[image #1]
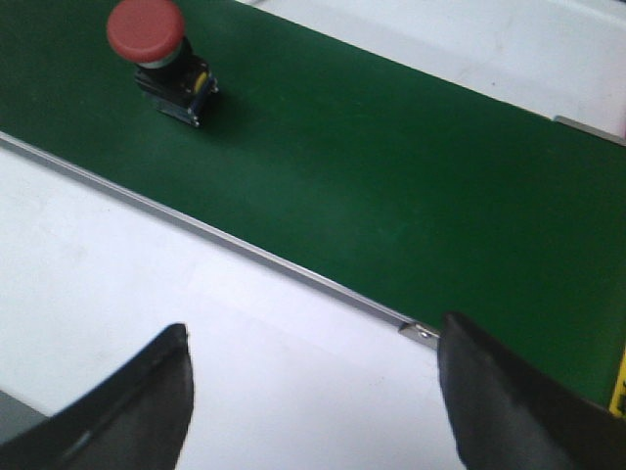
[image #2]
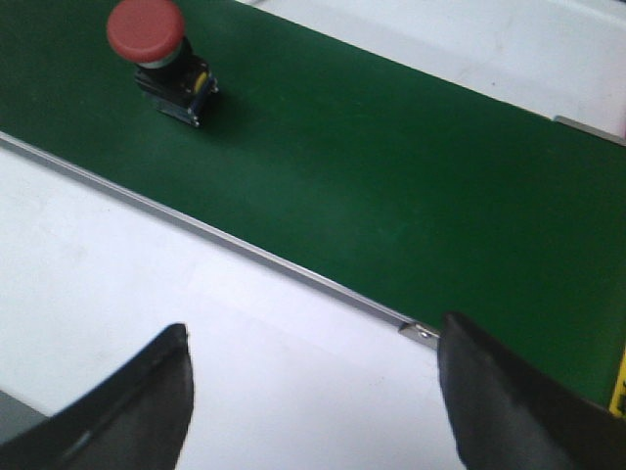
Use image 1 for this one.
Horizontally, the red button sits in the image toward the left.
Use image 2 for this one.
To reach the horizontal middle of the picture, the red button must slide right.
